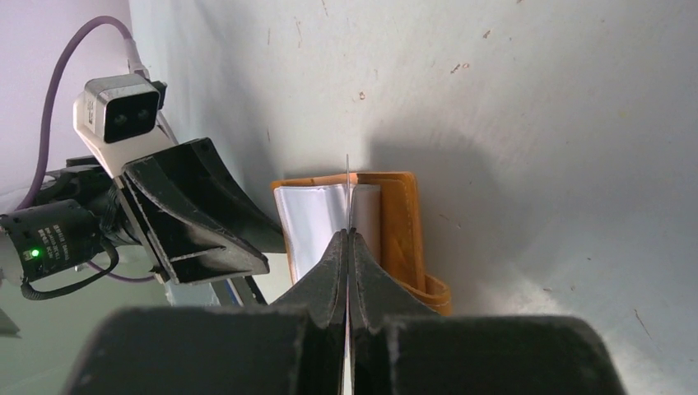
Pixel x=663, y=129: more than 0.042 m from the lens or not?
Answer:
Yes
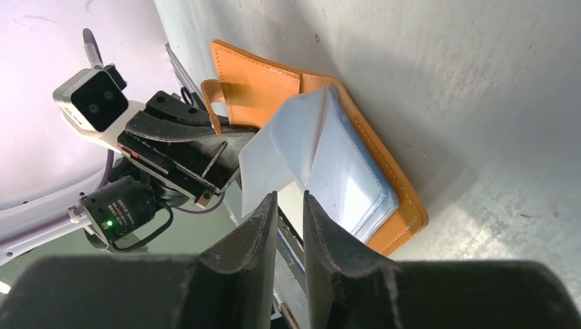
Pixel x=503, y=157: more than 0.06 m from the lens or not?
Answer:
Yes
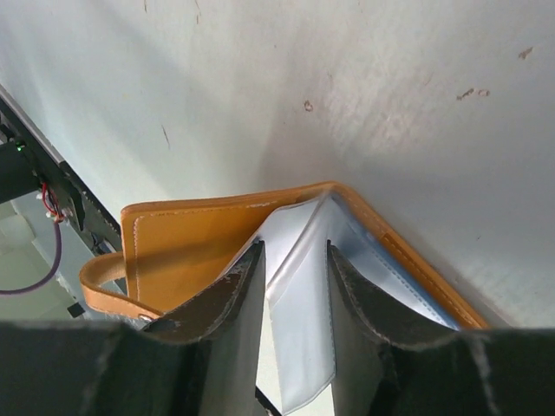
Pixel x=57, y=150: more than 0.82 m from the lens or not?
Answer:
No
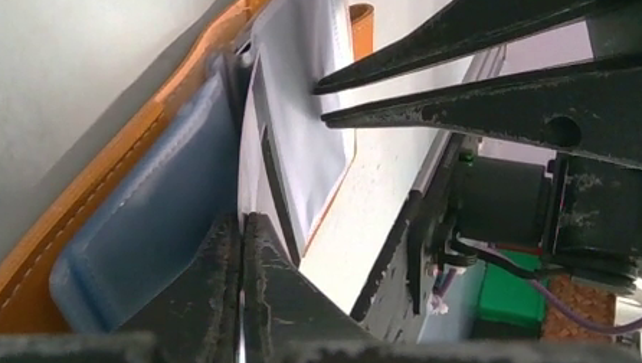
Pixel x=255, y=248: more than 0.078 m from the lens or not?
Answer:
Yes
